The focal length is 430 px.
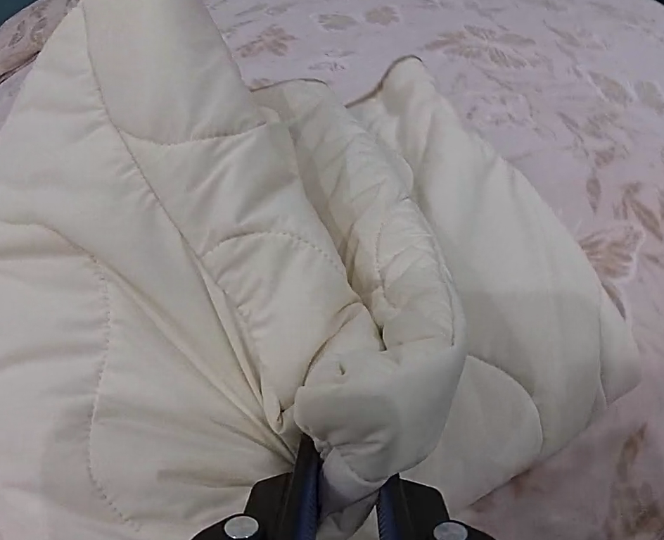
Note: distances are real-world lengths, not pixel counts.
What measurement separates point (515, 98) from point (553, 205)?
14.4cm

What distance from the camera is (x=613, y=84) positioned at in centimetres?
35.8

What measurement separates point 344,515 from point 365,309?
0.06m

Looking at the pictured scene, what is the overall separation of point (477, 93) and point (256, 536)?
0.39m

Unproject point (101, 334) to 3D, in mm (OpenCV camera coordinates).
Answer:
(-82, 20, 138)

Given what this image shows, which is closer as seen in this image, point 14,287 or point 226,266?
point 226,266

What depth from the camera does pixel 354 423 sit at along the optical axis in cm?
8.9

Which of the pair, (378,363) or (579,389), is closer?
(378,363)

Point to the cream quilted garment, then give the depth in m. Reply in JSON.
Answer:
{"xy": [151, 271], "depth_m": 0.131}

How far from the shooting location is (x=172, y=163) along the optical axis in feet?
0.43

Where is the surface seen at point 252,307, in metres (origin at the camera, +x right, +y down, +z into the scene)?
(-0.021, 0.010, 0.116)

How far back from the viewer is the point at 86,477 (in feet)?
0.40

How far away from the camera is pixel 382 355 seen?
9.5 cm

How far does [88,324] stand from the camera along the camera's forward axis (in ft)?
0.46

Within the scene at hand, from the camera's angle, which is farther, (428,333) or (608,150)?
(608,150)

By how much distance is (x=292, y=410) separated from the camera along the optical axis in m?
0.11

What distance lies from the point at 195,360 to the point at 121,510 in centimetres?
6.1

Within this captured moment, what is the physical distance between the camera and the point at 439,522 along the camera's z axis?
73 mm
